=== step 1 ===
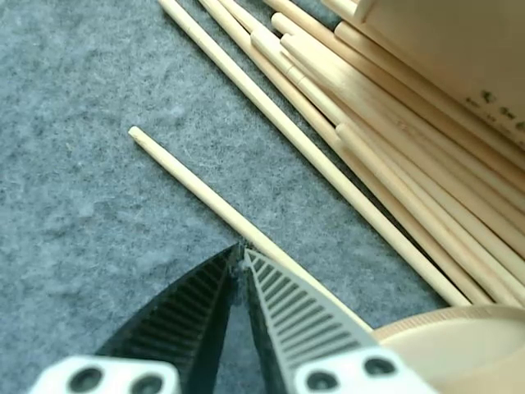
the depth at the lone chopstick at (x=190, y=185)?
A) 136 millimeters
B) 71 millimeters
A
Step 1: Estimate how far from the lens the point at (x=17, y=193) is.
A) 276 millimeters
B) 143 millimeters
B
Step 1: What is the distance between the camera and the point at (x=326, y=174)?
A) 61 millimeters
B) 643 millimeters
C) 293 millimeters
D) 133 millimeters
D
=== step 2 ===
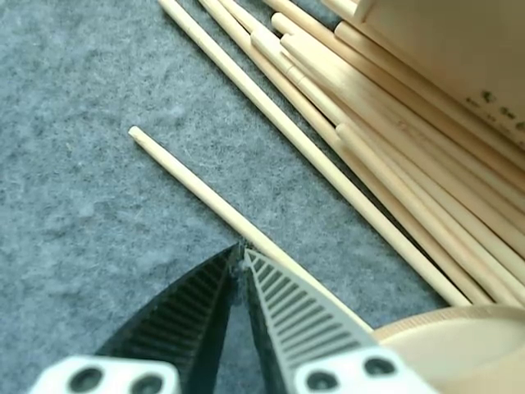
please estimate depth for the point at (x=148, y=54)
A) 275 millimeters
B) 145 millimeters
B
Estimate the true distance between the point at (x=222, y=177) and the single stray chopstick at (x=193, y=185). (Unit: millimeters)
11 millimeters
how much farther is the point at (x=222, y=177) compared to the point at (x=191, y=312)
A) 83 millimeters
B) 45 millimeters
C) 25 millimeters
B
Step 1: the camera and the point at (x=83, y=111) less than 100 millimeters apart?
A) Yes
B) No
B
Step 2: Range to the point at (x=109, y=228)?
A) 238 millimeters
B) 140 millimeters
B
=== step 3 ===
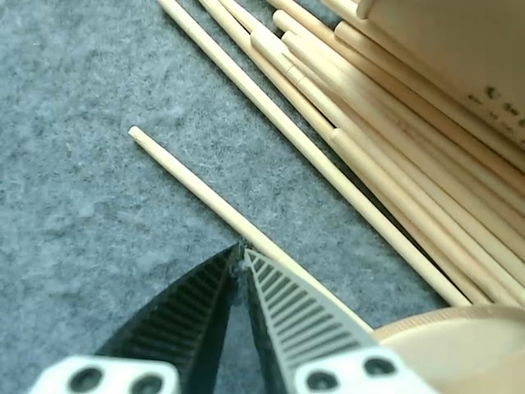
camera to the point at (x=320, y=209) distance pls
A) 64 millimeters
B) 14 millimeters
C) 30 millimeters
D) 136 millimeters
D
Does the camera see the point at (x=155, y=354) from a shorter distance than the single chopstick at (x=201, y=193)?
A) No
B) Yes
B
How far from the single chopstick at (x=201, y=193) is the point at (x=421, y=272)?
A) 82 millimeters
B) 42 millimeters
A
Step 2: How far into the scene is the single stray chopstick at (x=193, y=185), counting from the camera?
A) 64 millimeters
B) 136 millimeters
B
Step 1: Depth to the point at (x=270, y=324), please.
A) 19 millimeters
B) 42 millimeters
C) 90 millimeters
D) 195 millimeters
C
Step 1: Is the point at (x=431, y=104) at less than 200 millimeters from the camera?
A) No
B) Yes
B
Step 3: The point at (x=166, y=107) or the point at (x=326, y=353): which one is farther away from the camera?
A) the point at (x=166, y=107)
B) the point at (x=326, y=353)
A
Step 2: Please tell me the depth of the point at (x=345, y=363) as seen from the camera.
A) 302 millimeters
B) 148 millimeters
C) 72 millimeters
C
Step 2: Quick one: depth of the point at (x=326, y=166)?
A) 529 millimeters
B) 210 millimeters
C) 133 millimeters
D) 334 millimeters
C
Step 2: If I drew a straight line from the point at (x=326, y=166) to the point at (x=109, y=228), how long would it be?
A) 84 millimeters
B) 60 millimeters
A
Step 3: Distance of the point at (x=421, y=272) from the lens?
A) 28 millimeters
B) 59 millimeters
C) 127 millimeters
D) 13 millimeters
C
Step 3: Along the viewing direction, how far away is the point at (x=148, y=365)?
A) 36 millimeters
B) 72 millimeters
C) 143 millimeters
B
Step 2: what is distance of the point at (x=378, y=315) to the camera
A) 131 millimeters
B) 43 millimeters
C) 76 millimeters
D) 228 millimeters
A
